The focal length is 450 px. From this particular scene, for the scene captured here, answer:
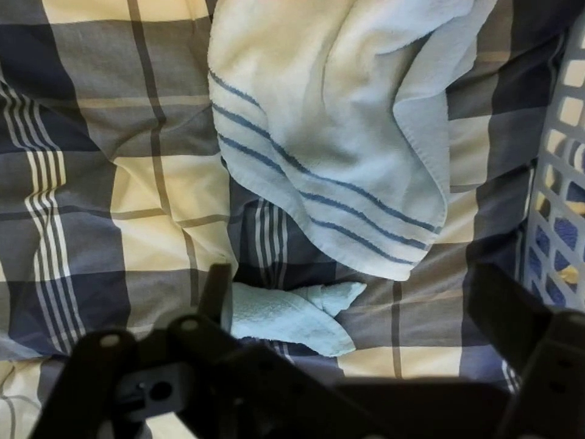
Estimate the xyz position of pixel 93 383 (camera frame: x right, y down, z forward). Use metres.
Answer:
(-0.041, 0.034, 0.089)

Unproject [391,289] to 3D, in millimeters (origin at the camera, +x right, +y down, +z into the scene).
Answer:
(115, 81, 527)

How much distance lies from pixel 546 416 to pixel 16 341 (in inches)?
24.29

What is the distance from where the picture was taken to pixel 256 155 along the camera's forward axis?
1.474 feet

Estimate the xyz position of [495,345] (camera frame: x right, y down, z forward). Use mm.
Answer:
(65, 41, 147)

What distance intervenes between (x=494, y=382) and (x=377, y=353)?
0.162 metres

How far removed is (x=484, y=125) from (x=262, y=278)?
0.927 ft

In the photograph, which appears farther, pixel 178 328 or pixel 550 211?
pixel 550 211

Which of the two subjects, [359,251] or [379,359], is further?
[379,359]

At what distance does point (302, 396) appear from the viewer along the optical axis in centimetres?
8.2

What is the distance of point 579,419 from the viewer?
77 millimetres

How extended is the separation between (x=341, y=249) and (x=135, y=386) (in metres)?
0.388

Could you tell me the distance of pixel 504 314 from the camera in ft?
0.465

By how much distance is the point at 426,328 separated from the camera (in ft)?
1.801

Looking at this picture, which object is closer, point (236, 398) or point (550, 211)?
point (236, 398)

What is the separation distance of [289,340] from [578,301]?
0.949 ft

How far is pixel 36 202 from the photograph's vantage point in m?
0.471

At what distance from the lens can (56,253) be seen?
0.492 m

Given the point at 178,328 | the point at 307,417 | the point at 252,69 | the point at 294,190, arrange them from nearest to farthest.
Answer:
the point at 307,417 → the point at 178,328 → the point at 252,69 → the point at 294,190

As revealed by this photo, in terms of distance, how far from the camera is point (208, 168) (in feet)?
1.554

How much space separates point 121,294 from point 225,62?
29.1 cm

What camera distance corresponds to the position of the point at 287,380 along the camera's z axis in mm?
86

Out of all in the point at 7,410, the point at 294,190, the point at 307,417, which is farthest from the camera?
the point at 7,410
